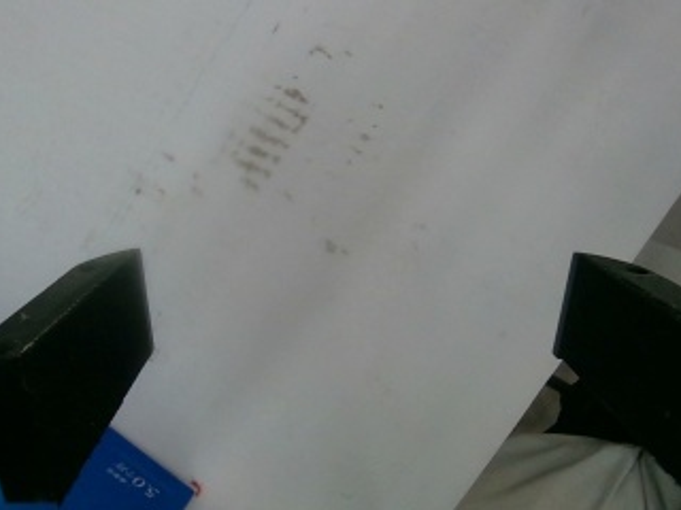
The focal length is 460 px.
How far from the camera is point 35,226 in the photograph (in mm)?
309

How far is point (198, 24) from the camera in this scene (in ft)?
1.013

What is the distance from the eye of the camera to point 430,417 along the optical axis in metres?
0.304

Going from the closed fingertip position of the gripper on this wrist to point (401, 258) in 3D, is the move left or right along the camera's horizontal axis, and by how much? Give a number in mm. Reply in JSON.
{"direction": "right", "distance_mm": 38}

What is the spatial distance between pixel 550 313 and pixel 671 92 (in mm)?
157

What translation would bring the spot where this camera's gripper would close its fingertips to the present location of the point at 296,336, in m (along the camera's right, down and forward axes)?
(-0.031, 0.047, 0.191)

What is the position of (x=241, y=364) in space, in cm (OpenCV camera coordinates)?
(-6.7, 7.3, 30.5)

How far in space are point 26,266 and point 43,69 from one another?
14.1 cm

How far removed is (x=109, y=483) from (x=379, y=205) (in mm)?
238

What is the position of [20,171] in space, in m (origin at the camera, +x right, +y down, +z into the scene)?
(-0.227, -0.060, 0.310)

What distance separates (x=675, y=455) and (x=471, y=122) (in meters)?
0.260

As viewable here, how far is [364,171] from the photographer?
30.6 centimetres

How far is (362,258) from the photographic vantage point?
1.001ft

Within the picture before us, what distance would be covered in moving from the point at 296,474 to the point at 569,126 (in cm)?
28.7

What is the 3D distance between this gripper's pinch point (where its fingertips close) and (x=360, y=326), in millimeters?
195

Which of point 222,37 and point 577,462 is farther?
point 577,462

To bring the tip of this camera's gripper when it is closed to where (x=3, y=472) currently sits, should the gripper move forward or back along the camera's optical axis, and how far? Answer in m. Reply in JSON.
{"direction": "back", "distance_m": 0.051}

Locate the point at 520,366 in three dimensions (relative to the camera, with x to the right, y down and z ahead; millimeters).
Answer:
(114, 71, 304)

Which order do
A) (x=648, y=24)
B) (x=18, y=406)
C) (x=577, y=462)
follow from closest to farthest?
(x=18, y=406), (x=648, y=24), (x=577, y=462)

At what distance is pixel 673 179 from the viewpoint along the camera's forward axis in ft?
0.993

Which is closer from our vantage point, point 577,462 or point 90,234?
point 90,234

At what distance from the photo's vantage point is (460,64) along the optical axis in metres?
0.305

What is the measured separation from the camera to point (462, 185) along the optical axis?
30.5 centimetres

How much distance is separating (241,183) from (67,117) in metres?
0.134

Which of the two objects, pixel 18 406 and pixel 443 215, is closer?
pixel 18 406

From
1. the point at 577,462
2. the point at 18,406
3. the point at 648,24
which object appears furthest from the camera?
the point at 577,462

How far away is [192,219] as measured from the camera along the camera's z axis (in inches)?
12.09
